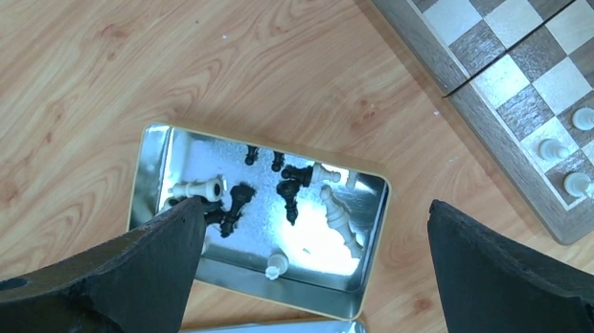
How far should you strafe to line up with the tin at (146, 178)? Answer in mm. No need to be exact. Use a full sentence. Lining my fingers up with the tin at (146, 178) takes a sideways move of 139 millimetres left.
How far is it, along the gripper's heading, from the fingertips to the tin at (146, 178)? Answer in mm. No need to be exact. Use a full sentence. Along the gripper's pointing direction, the tin at (146, 178) lies ahead of the fingertips by 117 millimetres.
